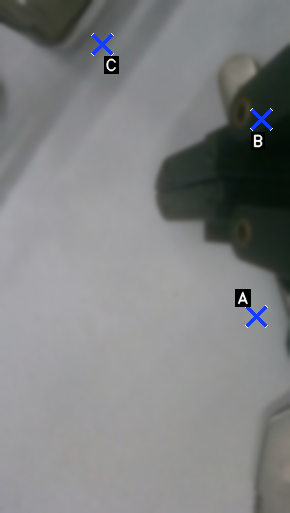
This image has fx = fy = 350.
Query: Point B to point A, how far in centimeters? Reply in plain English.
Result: roughly 6.9 cm
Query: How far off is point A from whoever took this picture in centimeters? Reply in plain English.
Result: Point A sits about 11.2 cm away.
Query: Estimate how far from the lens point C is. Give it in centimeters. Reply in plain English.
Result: Somewhere near 11.5 cm.
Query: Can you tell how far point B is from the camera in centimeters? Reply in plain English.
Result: Approximately 6.0 cm.
